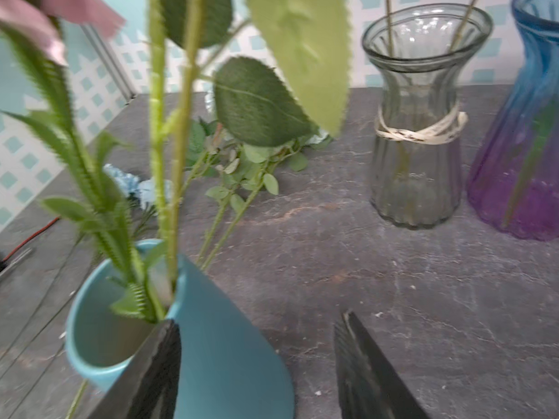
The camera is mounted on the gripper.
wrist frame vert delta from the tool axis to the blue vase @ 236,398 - 12.3 centimeters down
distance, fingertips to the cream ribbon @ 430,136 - 27.1 centimeters
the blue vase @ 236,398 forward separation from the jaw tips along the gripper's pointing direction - 5.2 centimeters
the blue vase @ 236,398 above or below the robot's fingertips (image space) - below
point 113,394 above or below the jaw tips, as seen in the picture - below
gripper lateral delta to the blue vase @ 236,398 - 1.1 centimeters to the left
